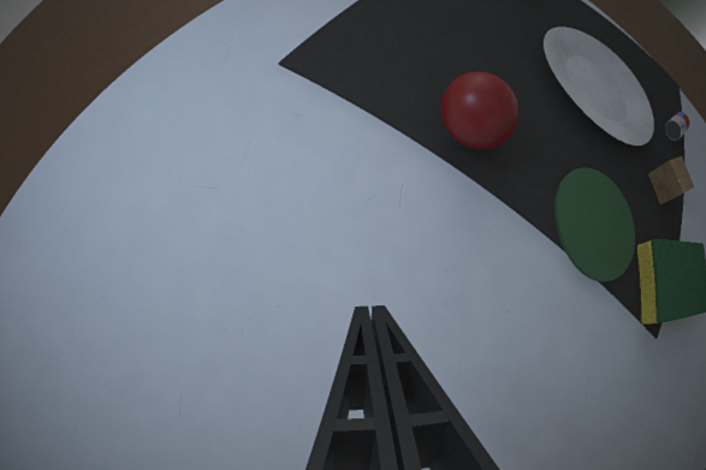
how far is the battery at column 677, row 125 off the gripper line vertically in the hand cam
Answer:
0.097 m up
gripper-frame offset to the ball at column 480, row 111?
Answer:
0.082 m to the right, 0.064 m up and 0.116 m forward
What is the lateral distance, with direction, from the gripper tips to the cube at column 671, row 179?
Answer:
0.320 m to the right
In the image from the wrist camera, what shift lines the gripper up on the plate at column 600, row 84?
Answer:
0.286 m to the right and 0.119 m up
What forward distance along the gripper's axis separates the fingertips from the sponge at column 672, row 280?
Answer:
about 0.055 m
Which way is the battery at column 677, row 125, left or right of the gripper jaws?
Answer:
right
